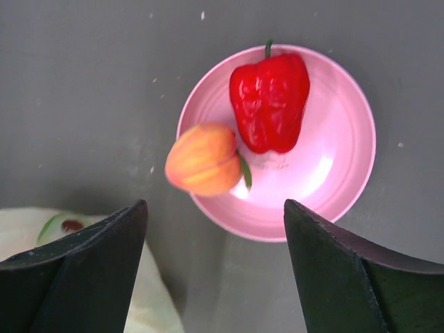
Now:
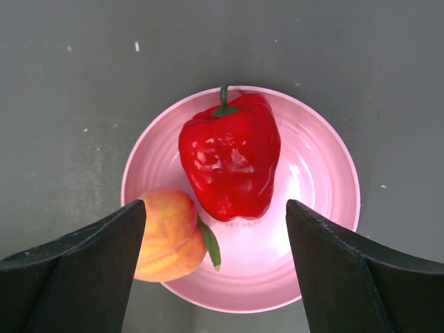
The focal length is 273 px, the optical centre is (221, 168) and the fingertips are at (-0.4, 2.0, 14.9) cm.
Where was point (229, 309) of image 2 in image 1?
[254, 235]
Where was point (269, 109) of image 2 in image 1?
[303, 61]
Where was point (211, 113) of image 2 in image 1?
[257, 62]
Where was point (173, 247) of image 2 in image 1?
[216, 160]
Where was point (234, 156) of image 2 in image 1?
[271, 94]
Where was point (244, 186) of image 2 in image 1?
[277, 120]
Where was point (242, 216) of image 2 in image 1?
[274, 149]
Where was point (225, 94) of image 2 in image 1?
[269, 47]
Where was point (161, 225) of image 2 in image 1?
[208, 141]
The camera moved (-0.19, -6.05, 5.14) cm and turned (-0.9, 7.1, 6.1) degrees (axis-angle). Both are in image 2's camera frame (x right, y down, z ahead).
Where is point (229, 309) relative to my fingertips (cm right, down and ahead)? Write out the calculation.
Same point in image 1: (254, 235)
Lens distortion: small
With the camera's turn undone = (254, 235) rotated by (0.9, -7.1, -6.1) degrees = (227, 228)
Disparity in y = 228 − 309 = -81 px
Pixels from centre = 228 − 168 = 60 px
Depth = (focal length × move down − pixels from centre × move ahead) / disparity = (273 × (-6.05) − 60 × 5.14) / (-81) = (-1651.65 − 308.4) / (-81) = -1960.05 / (-81) = 24.2 cm
Right of the camera = (x − centre x) × depth / focal length = (229 − 221) × 24.2 / 273 = 0.7 cm
Down from the camera = (y − centre y) × depth / focal length = (309 − 168) × 24.2 / 273 = 12.5 cm
Offset = (right, down, depth) − fingertips = (0.7, 12.5, 24.2) − (-0.4, 2.0, 14.9) = (1.1, 10.5, 9.3) cm
Is that point where the fingertips would close? no
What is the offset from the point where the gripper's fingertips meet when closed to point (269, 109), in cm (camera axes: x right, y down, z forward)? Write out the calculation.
Same point in image 1: (303, 61)
Lens distortion: small
With the camera's turn undone = (303, 61) rotated by (0.9, -7.1, -6.1) degrees = (256, 53)
Disparity in y = 53 − 109 = -56 px
Pixels from centre = 53 − 168 = -115 px
Depth = (focal length × move down − pixels from centre × move ahead) / disparity = (273 × (-6.05) − (-115) × 5.14) / (-56) = (-1651.65 − (-591.1)) / (-56) = -1060.55 / (-56) = 18.9 cm
Right of the camera = (x − centre x) × depth / focal length = (269 − 221) × 18.9 / 273 = 3.3 cm
Down from the camera = (y − centre y) × depth / focal length = (109 − 168) × 18.9 / 273 = -4.1 cm
Offset = (right, down, depth) − fingertips = (3.3, -4.1, 18.9) − (-0.4, 2.0, 14.9) = (3.7, -6.1, 4.0) cm
Is that point where the fingertips would close? no
